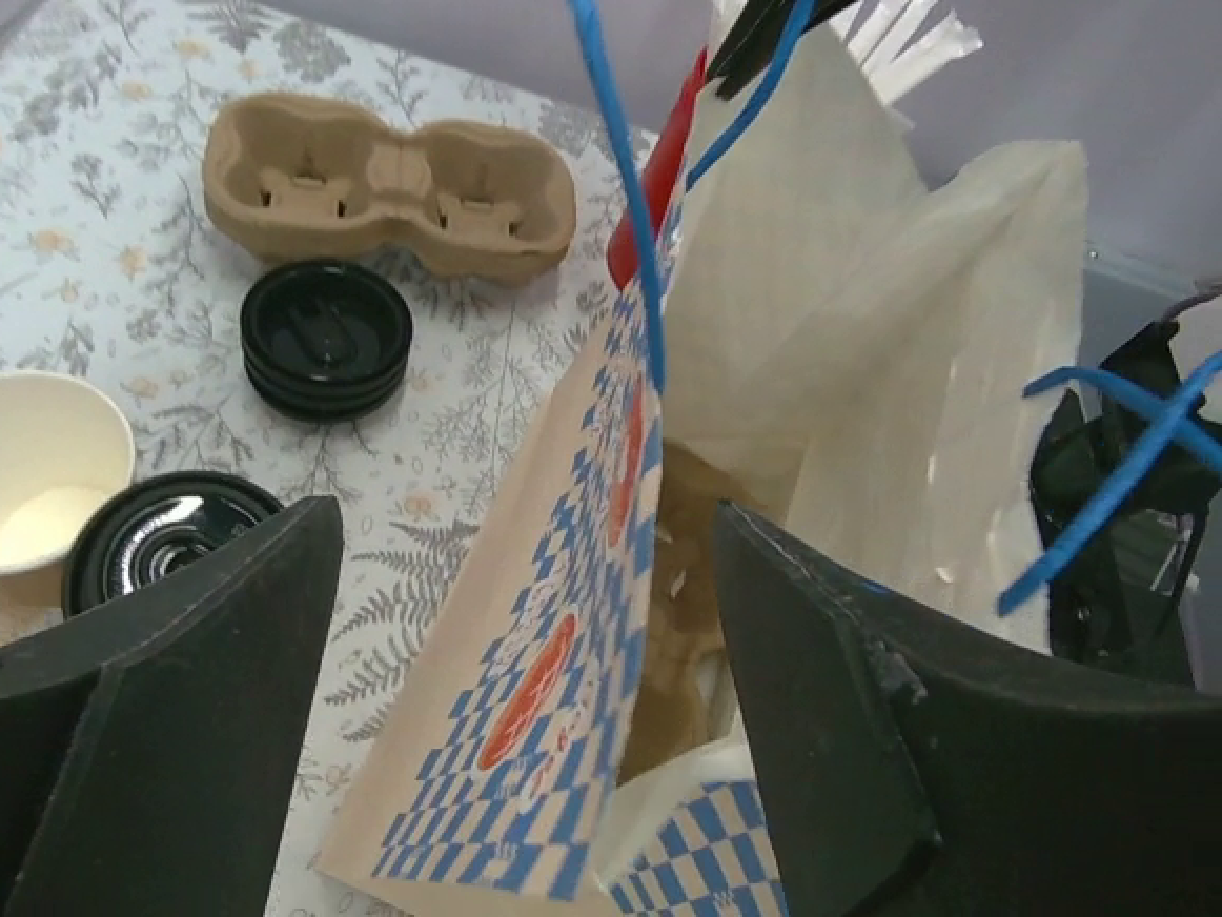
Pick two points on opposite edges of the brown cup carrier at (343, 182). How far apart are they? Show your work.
Actual size ~ 21.4 cm
Edges: (202, 170), (575, 204)
Size in pixels = sqrt((575 - 202)**2 + (204 - 170)**2) = 375 px
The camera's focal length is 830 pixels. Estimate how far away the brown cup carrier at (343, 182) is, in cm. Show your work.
Distance from the camera = focal length * actual size / size in pixels = 830 * 21.4 / 375 = 47.4 cm
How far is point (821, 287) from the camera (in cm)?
36.6
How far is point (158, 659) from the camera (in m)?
0.080
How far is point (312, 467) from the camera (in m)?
0.446
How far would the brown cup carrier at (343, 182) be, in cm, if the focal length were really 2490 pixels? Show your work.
Distance from the camera = focal length * actual size / size in pixels = 2490 * 21.4 / 375 = 142.1 cm
